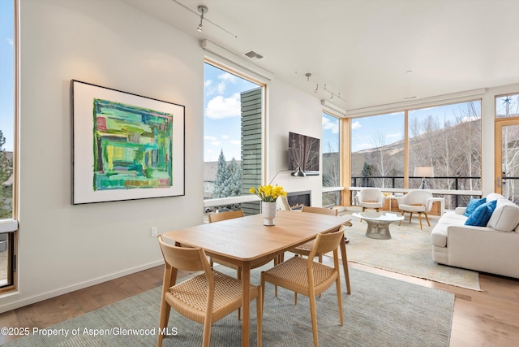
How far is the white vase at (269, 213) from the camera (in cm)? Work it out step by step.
Endpoints: (268, 202), (268, 226)
Physical span: about 20.1 cm
Apparent span = 226 - 202 = 24 px
Focal length: about 260 px
Distance = focal length * physical span / apparent span = 260 * 20.1 / 24 = 217.8 cm
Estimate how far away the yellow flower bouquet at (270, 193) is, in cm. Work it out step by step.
Endpoints: (249, 192), (287, 192)
Physical span: about 30.8 cm
Apparent span = 287 - 249 = 38 px
Distance = focal length * physical span / apparent span = 260 * 30.8 / 38 = 210.7 cm
